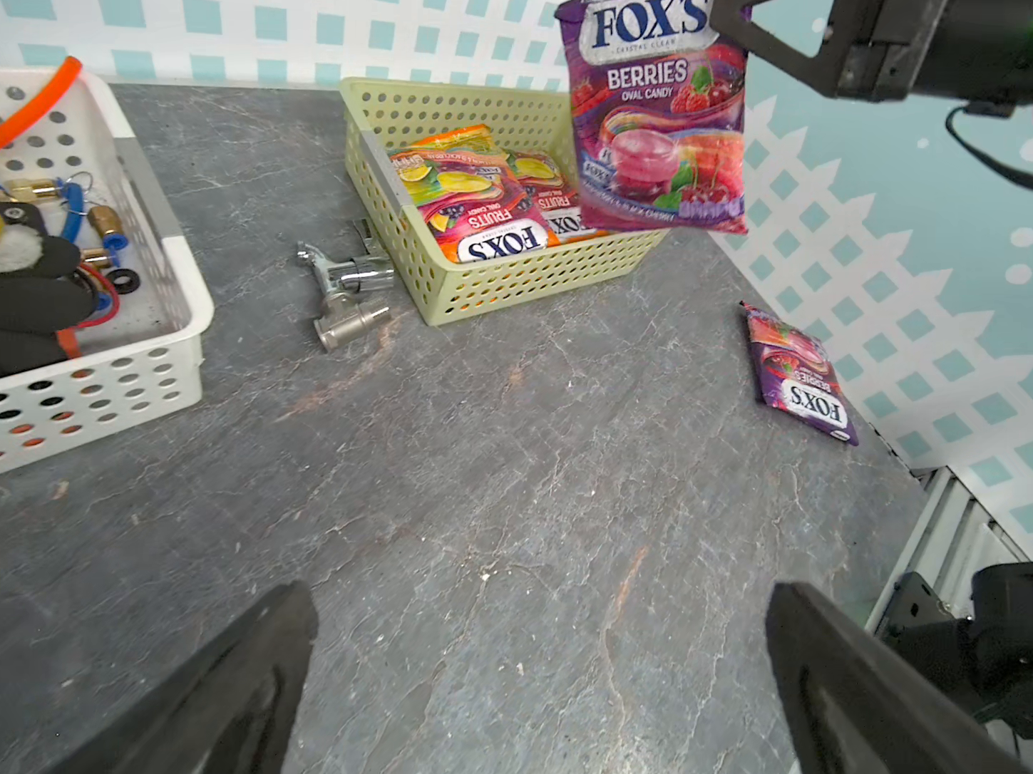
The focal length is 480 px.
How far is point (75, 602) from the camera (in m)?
0.236
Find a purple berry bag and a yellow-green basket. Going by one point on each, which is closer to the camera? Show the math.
Purple berry bag: at (656, 100), depth ≈ 30.8 cm
Yellow-green basket: at (508, 285), depth ≈ 41.8 cm
Depths: 30.8 < 41.8
Closer: purple berry bag
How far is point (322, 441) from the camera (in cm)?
32.5
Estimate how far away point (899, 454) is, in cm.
65.1
